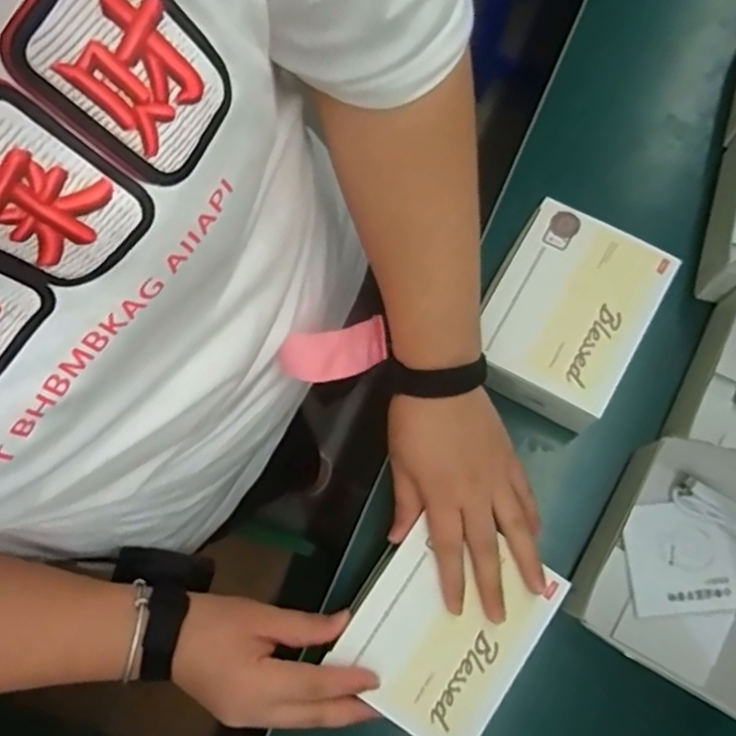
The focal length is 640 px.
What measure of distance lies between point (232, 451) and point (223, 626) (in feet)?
0.38

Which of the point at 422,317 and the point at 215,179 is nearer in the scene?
the point at 215,179

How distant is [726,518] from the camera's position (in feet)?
1.58

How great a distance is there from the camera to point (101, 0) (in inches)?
6.13

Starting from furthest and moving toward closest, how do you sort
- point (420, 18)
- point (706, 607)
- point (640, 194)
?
point (640, 194) → point (706, 607) → point (420, 18)

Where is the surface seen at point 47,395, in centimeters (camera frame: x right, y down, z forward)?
(-10.2, 0.9, 20.4)

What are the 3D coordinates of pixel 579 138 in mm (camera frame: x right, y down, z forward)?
(202, -220, 610)

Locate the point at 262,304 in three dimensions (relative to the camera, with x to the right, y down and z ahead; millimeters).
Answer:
(-53, -32, 321)

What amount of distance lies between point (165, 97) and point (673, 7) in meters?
0.62

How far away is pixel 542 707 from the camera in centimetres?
53.0

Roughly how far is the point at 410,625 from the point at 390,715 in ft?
0.19

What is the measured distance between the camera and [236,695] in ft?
1.31

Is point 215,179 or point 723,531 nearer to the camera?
point 215,179

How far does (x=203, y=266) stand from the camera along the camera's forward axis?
22.4 cm

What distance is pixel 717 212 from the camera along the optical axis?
516 millimetres

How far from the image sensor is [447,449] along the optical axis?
1.403ft

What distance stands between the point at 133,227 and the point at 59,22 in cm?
5.3

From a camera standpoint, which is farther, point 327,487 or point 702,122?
point 327,487

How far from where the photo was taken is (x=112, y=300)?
0.653 feet

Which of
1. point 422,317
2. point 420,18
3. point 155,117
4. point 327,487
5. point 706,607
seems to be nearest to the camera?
point 155,117

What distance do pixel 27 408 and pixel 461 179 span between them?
25.5cm

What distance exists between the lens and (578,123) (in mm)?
614

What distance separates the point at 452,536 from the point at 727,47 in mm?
532
